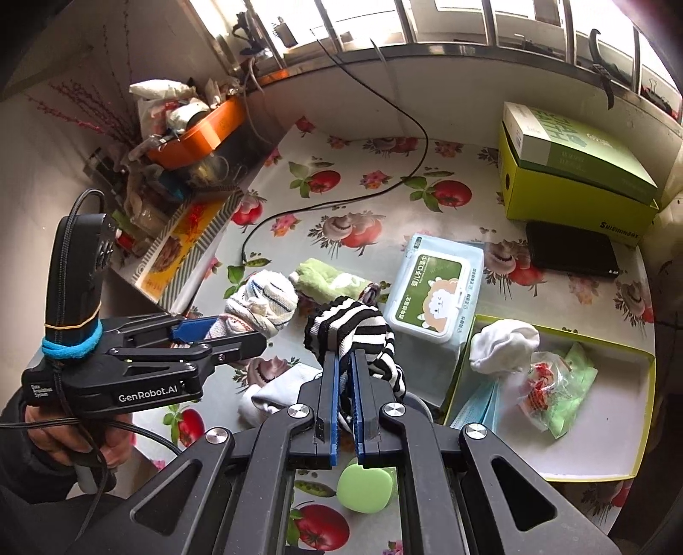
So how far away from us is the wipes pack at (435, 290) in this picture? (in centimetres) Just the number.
24.4
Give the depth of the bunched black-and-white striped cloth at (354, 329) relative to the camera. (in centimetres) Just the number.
12.5
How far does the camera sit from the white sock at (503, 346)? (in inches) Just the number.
7.1
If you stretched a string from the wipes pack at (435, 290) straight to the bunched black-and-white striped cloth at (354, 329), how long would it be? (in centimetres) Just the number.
14.7
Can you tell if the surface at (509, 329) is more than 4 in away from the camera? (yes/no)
yes
